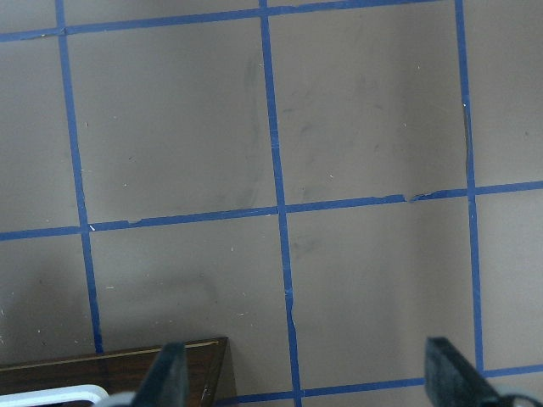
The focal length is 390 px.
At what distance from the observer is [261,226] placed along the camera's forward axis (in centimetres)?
49.0

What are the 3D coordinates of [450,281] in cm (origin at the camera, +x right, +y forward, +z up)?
(22.6, 50.0, -9.7)

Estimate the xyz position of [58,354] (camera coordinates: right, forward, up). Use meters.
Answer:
(-0.270, 0.497, -0.190)

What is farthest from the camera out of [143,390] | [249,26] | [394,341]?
[394,341]

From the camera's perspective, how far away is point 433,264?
0.498 metres

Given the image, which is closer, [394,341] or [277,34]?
[277,34]

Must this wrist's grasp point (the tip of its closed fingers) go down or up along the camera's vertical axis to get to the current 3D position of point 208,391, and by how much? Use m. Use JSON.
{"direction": "down", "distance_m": 0.120}

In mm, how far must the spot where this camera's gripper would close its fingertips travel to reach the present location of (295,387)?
389

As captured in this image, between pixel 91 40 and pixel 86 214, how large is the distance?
0.210 meters

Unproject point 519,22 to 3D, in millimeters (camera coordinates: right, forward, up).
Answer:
(302, 478, 223)

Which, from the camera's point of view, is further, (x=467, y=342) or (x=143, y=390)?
(x=467, y=342)

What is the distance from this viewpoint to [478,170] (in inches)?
19.30

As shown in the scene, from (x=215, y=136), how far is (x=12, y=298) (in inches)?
12.79

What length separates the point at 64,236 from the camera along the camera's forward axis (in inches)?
19.14

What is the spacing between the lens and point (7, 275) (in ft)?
1.602

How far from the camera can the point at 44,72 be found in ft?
1.546

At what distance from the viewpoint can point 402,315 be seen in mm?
502

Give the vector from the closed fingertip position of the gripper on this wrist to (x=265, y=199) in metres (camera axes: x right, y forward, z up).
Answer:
(-0.020, 0.328, 0.064)

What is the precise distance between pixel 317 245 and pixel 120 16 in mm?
365

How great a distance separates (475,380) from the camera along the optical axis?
11.3 centimetres

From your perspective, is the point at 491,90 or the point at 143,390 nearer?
the point at 143,390

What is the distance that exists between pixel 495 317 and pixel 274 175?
33.8 cm

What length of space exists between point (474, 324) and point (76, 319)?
1.659ft

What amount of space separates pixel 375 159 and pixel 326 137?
67 mm

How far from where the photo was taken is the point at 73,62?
471 millimetres

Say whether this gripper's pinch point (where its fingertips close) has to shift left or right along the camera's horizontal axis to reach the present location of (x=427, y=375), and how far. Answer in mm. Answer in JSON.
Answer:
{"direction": "right", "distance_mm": 45}

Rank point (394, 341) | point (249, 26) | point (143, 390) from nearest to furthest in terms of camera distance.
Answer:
point (143, 390), point (249, 26), point (394, 341)
